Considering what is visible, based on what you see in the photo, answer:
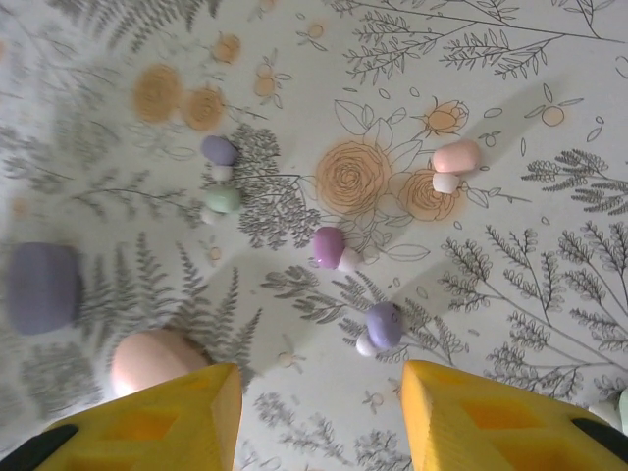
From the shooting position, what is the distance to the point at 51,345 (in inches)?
10.34

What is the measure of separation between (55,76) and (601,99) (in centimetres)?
34.8

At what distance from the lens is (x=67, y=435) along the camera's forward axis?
0.061 metres

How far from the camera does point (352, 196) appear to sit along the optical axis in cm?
20.3

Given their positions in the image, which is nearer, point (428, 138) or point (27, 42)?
point (428, 138)

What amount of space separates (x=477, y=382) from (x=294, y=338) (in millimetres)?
140

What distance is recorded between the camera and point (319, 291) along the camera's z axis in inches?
8.05

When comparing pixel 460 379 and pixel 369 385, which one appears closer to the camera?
pixel 460 379

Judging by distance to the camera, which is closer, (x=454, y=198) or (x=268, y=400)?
(x=454, y=198)

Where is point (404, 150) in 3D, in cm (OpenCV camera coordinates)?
(4.5, -4.3, 19.6)

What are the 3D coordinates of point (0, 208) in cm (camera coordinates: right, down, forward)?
(-24.3, -2.0, 29.1)

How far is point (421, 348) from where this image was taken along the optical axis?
186 millimetres

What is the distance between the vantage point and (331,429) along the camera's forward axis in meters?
0.196

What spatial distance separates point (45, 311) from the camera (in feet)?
0.769

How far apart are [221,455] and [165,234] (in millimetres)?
185

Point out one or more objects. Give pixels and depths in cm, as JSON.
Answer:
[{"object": "lavender case", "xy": [44, 287], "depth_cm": 23.6}, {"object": "pink earbud", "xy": [453, 158], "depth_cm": 17.5}, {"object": "lavender earbud", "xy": [218, 149], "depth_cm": 21.8}, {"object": "pink case", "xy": [148, 362], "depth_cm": 20.4}, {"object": "pale green earbud", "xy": [224, 201], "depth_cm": 21.4}, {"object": "lavender-blue earbud", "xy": [383, 325], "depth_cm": 17.8}]

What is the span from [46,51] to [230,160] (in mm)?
195

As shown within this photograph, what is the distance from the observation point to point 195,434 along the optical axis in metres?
0.063
